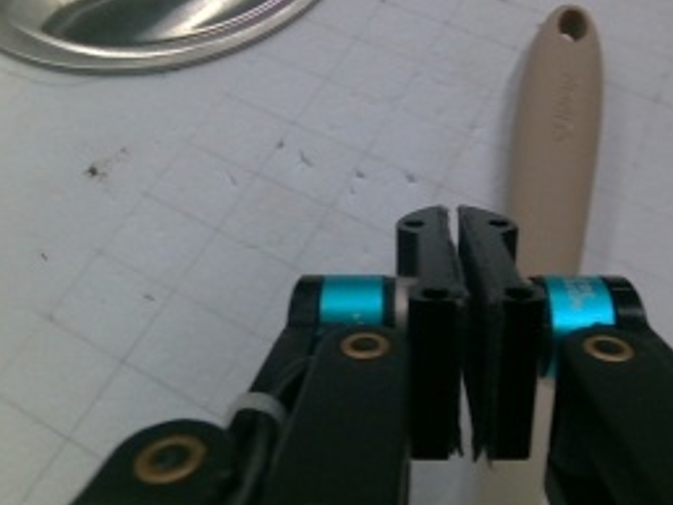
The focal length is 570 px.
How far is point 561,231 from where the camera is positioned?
0.135 m

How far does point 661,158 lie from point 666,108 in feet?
0.064

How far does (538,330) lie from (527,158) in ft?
0.292

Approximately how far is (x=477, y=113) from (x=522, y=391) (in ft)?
0.369

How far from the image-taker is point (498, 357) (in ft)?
0.241

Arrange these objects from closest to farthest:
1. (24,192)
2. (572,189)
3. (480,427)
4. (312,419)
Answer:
(312,419)
(480,427)
(572,189)
(24,192)

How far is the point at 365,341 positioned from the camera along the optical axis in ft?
0.235

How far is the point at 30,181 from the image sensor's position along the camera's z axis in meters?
0.168

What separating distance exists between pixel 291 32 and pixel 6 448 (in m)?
0.140

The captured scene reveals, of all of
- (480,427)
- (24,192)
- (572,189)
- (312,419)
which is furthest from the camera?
(24,192)

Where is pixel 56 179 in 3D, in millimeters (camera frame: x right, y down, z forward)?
(-78, -21, 168)

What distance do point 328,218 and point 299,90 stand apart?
4.7 cm

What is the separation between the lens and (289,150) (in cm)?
16.6

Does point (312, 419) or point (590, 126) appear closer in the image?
point (312, 419)

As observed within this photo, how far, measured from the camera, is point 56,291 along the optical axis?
15.2 centimetres

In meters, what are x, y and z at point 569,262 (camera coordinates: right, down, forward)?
(0.056, 0.003, 0.132)

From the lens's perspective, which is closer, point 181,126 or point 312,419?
point 312,419

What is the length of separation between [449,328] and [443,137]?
0.101 m

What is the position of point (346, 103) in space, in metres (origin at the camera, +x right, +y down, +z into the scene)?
(0.004, -0.045, 0.172)

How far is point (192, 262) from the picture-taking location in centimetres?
15.3

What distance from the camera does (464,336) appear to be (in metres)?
0.076

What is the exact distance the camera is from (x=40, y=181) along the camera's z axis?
168 mm

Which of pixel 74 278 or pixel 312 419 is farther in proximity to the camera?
pixel 74 278
